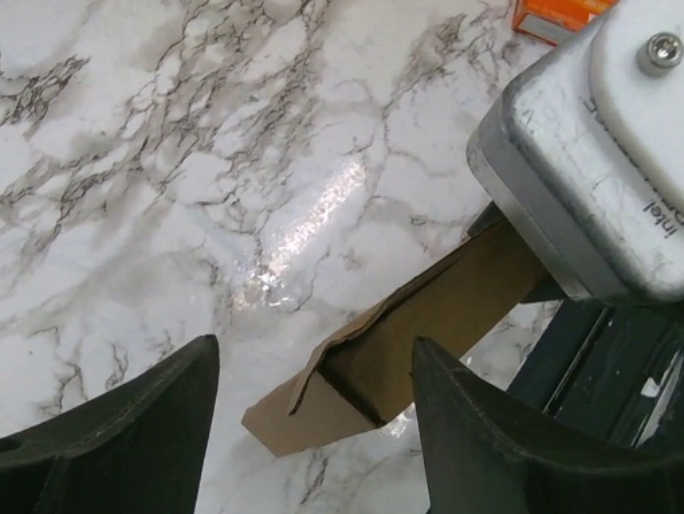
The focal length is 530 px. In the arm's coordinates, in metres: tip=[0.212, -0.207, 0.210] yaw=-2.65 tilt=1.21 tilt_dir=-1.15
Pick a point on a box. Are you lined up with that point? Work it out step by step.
Box: pixel (352, 387)
Going straight down, the gripper lands at: (301, 365)
Gap right in the image ≈ 0.016 m
Gap up in the image ≈ -0.008 m
Image right, in the arm's axes = (cos(yaw), sin(yaw)) = (cos(-2.65), sin(-2.65)) = (-0.882, -0.472)
Image up, in the arm's axes = (-sin(yaw), cos(yaw)) = (0.472, -0.882)
Move = gap right × image right + gap up × image up = 0.016 × (-0.882, -0.472) + (-0.008) × (0.472, -0.882) = (-0.018, 0.000) m
Goal = tip + move = (0.212, -0.207) + (-0.018, 0.000) = (0.194, -0.207) m
Length of the move = √((-0.018)² + 0.000²) = 0.018 m
Lined up (within 0.02 m)? 0.018 < 0.02, so yes
